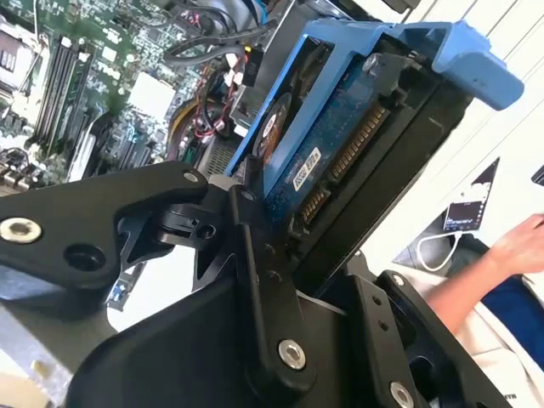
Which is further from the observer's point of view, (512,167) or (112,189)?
(512,167)

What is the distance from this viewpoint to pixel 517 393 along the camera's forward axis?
0.628m

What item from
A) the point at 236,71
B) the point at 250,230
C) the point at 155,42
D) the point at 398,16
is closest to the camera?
the point at 250,230

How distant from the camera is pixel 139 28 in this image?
0.372 m

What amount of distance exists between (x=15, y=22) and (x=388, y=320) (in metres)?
0.475

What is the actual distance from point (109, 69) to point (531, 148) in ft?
2.136

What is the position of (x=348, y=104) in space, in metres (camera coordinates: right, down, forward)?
(0.025, -0.032, 0.108)

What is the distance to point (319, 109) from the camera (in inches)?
4.86

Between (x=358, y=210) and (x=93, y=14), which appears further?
(x=93, y=14)

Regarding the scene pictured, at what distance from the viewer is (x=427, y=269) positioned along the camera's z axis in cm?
74.1

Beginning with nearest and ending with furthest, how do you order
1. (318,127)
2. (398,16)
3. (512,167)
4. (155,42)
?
(318,127)
(398,16)
(155,42)
(512,167)

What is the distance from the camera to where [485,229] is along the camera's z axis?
2.166ft

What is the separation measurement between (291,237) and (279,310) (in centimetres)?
3.7

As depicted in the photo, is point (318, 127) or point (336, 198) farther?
point (318, 127)

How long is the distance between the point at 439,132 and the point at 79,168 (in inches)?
15.76

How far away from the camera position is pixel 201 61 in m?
0.218

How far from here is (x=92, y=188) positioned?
0.082 metres

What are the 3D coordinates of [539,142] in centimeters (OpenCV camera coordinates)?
(44.3, -9.9, 55.0)

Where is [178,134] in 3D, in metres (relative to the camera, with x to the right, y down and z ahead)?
(-0.101, -0.074, 0.366)

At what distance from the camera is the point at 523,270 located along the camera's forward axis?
2.181ft

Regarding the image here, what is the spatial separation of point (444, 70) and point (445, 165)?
0.452 meters

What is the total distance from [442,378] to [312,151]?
0.257ft

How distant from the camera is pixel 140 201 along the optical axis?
0.285ft
